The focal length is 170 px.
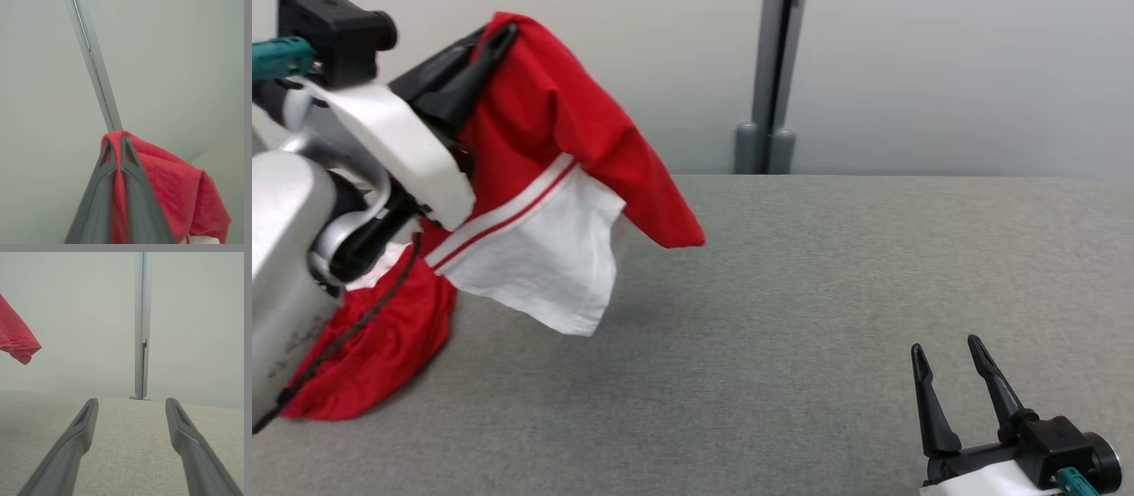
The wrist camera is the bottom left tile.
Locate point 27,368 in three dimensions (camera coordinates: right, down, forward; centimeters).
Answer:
(-50.0, -2.8, 91.1)

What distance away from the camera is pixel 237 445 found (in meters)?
0.28

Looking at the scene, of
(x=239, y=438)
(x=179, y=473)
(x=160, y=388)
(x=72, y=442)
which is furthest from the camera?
(x=160, y=388)

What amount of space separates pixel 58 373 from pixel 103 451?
688 millimetres

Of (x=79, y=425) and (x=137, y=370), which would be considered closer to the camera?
(x=79, y=425)

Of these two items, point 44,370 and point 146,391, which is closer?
point 146,391

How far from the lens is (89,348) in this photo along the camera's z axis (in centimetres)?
78.6

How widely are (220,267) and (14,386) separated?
1125mm

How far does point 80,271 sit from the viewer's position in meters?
0.70

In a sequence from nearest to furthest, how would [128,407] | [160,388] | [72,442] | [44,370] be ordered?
[72,442] → [128,407] → [160,388] → [44,370]

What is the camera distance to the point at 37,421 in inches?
14.29

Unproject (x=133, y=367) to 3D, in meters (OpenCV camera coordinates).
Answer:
(0.049, -0.030, 0.758)

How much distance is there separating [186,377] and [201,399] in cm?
12.1

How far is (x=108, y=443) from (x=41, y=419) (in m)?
0.17

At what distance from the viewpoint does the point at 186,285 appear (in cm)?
59.7

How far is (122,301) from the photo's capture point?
27.11 inches

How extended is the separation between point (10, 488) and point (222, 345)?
710 millimetres

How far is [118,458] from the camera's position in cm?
25.0

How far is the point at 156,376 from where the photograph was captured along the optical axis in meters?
0.73

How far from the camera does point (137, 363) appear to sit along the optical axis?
29.48 inches

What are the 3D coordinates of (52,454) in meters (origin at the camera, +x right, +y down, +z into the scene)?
(-0.027, 0.032, 0.064)

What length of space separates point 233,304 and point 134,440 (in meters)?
0.58

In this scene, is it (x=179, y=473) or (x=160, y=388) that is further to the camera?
(x=160, y=388)
